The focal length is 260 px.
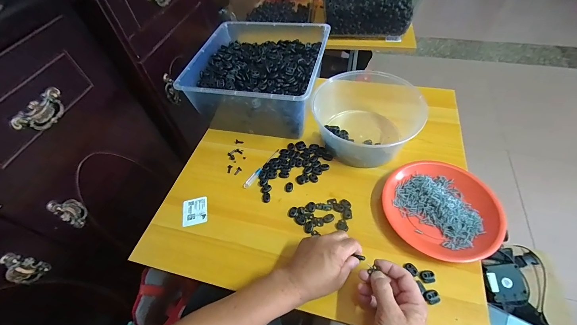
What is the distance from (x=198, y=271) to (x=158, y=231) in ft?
0.386

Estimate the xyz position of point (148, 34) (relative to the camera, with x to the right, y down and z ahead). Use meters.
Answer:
(-0.313, -0.286, 0.589)

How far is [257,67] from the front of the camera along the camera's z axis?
2.148ft

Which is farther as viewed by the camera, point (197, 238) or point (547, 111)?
point (547, 111)

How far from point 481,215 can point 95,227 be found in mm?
769

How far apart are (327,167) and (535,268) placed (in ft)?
2.006

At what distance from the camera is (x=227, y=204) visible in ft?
1.778

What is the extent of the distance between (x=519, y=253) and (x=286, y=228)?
68.3 centimetres

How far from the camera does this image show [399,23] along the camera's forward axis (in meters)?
0.838

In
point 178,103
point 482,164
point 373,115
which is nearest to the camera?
point 373,115

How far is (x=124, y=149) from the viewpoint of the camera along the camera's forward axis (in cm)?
63.0

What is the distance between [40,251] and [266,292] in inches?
17.22

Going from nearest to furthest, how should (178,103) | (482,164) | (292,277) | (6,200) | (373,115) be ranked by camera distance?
(292,277) → (6,200) → (373,115) → (178,103) → (482,164)

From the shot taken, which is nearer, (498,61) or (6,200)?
(6,200)

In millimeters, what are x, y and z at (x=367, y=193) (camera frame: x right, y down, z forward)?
(158, 62, 528)

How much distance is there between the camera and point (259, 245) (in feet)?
1.588

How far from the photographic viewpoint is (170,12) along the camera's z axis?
641 mm

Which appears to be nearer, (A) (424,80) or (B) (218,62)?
(B) (218,62)

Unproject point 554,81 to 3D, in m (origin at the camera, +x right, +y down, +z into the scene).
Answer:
(1.565, -0.474, 1.551)

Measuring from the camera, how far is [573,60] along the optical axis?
161.6cm

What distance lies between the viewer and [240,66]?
669 mm

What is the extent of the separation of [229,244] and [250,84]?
0.356 m

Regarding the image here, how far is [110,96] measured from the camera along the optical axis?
1.930ft
